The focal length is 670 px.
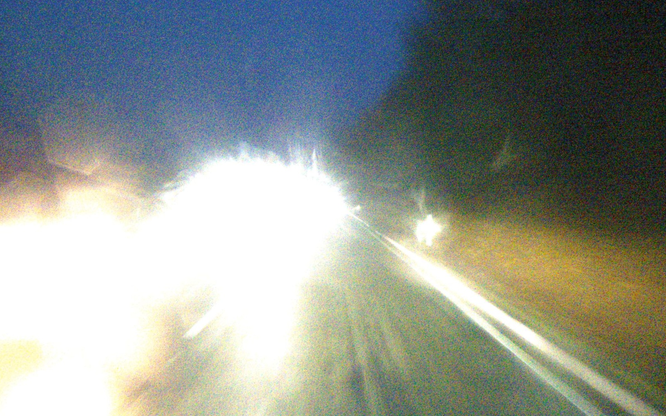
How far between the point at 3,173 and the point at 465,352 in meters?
5.47

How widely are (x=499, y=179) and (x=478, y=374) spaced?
22225 mm

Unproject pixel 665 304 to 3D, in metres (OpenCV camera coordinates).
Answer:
(3.61, 1.00, 7.22)

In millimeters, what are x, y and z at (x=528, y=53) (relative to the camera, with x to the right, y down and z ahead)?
(6752, -5073, 22947)

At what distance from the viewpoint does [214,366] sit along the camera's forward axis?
255 inches

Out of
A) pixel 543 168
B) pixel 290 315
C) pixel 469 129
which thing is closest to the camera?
pixel 290 315

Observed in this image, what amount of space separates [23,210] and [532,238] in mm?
9380

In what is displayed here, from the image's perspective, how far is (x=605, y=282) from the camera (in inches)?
354

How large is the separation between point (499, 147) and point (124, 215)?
73.5 feet

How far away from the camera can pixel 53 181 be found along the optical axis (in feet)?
25.9

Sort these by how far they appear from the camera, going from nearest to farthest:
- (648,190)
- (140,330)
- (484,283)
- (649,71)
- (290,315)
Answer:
(140,330), (290,315), (648,190), (484,283), (649,71)

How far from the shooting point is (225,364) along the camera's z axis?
621cm

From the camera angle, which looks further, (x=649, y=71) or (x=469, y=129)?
(x=469, y=129)

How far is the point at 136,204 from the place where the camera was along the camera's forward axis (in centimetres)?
1051

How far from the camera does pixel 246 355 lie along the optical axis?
6689mm

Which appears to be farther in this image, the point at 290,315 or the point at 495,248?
the point at 495,248

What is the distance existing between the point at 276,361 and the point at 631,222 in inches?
254

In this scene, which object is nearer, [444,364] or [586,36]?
[444,364]

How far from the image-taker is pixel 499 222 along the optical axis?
17.2 m

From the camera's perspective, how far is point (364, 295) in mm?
11009

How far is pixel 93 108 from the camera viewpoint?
3052 centimetres

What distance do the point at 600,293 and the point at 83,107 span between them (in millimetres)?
26628

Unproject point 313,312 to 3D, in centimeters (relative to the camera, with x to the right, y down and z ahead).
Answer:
(-27, 138, 933)
